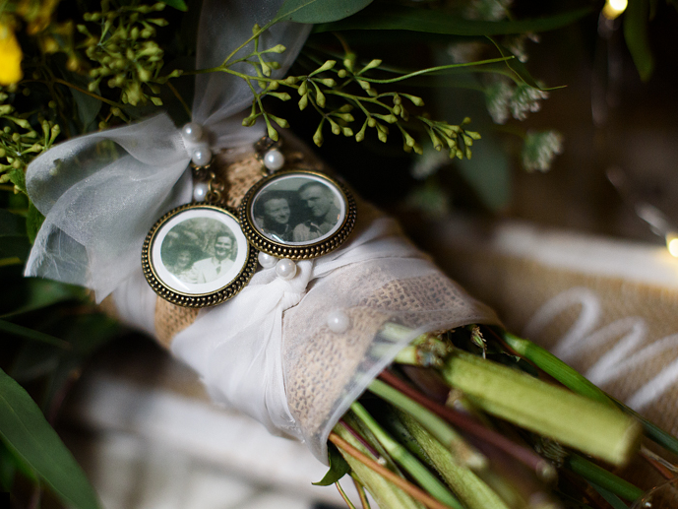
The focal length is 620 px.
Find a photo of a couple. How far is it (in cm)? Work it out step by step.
Position in the image: (297, 210)
Endpoints: (252, 213), (343, 208)
Span in pixels = √((343 - 252)² + (213 - 208)²) = 91 px
Physical span ≈ 2.6 cm
Distance from the camera = focal length · physical span / span in pixels = 620 · 2.6 / 91 = 17.7 cm
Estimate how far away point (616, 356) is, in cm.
22.3
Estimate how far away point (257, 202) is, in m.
0.17
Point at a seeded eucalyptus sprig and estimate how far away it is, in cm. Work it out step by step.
Position in the image: (348, 98)
Endpoints: (207, 69), (478, 134)
Span in pixels = √((478 - 207)² + (134 - 69)²) = 279 px
Physical span ≈ 7.7 cm
Distance from the camera = focal length · physical span / span in pixels = 620 · 7.7 / 279 = 17.1 cm
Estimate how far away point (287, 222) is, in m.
0.17
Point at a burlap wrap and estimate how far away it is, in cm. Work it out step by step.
Position in the image: (306, 327)
Endpoints: (105, 309), (486, 306)
Span in pixels = √((486 - 105)² + (309 - 306)²) = 381 px
Physical span ≈ 10.1 cm
Distance from the camera = focal length · physical span / span in pixels = 620 · 10.1 / 381 = 16.4 cm
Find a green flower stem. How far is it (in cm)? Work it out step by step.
Position in the image: (544, 407)
Endpoints: (442, 365), (637, 448)
Span in pixels = √((637 - 442)² + (448 - 365)²) = 212 px
Physical span ≈ 4.7 cm
Distance from the camera = focal length · physical span / span in pixels = 620 · 4.7 / 212 = 13.7 cm
